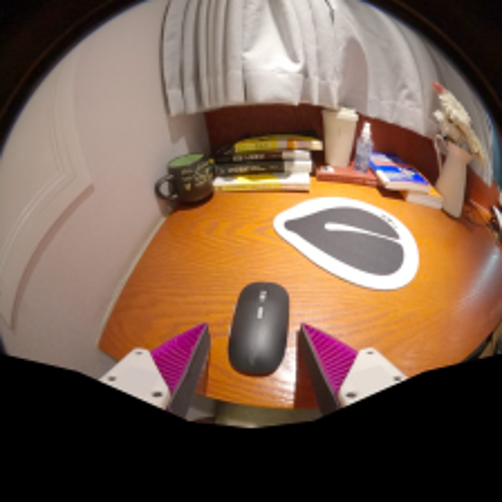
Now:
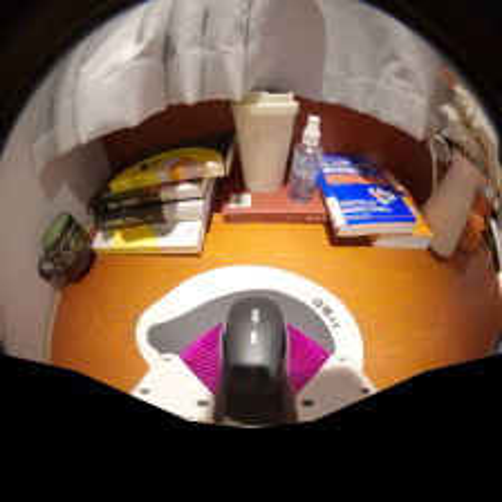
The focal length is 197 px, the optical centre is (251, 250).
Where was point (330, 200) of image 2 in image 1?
[378, 171]
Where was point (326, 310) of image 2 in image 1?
[389, 219]
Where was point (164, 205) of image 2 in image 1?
[284, 161]
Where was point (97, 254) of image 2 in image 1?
[215, 191]
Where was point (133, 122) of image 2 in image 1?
[296, 102]
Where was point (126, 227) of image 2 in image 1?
[248, 174]
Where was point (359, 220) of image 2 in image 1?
[397, 180]
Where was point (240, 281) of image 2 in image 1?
[339, 203]
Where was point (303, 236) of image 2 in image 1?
[366, 190]
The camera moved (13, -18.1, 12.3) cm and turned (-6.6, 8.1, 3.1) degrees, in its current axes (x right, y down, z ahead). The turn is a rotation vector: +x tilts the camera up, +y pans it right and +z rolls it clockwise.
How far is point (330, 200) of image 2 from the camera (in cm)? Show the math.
Match in image 1: (378, 171)
Lens distortion: too large to triangulate
Depth: about 27.3 cm
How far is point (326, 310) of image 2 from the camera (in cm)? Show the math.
Match in image 1: (389, 219)
Lens distortion: too large to triangulate
Depth: about 21.2 cm
